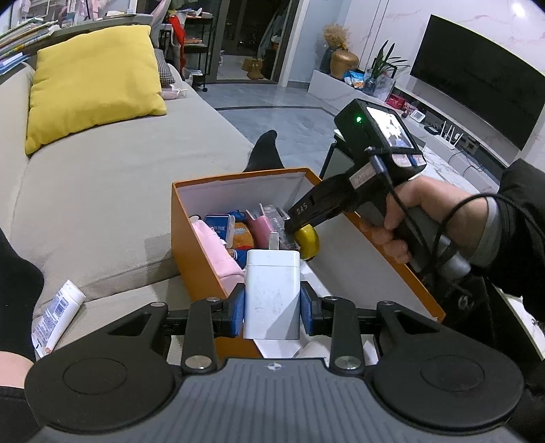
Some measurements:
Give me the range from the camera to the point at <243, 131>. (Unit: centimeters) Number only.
156.6
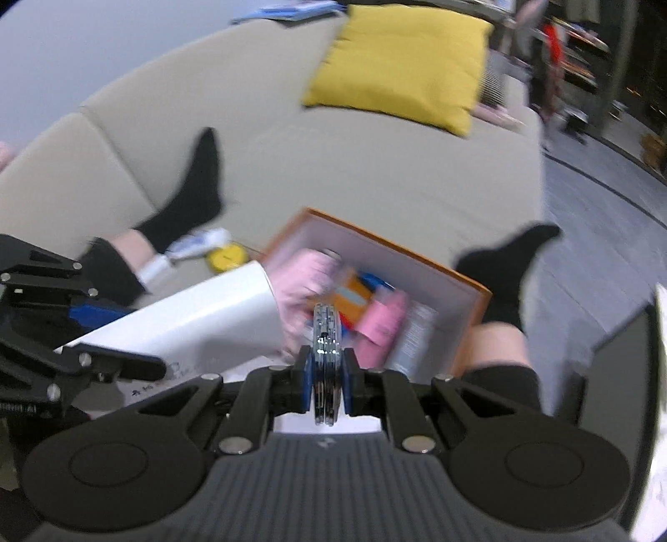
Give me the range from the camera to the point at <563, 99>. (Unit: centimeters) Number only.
132.4
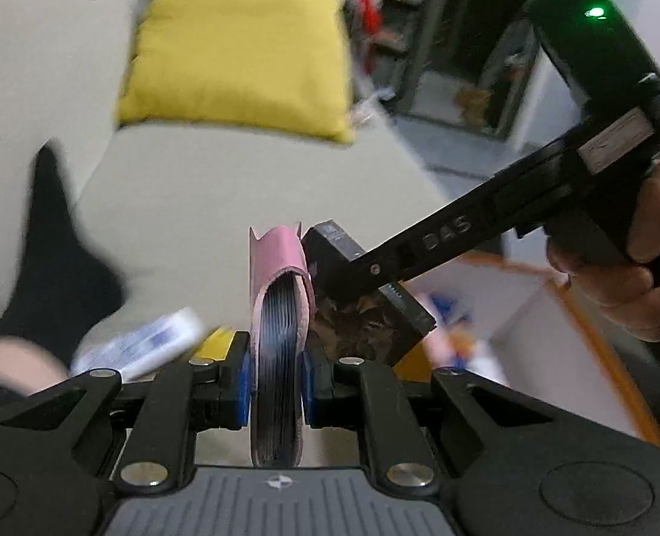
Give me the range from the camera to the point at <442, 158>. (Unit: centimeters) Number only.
224.5
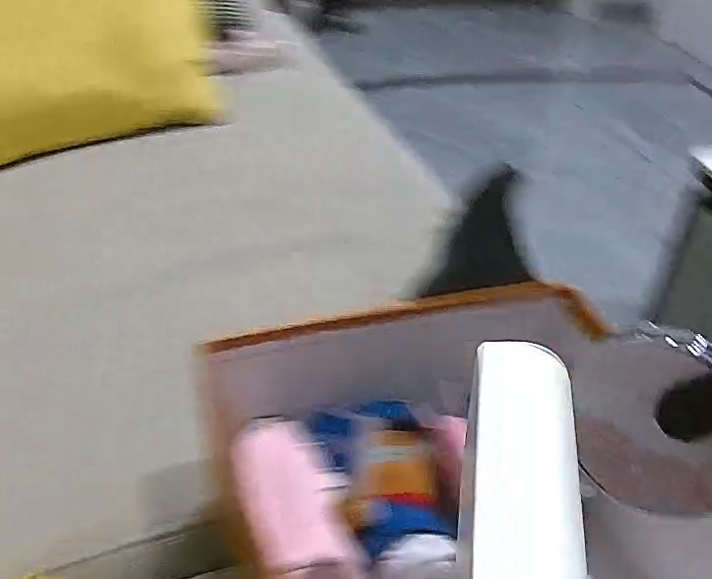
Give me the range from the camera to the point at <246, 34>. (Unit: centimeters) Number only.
95.3
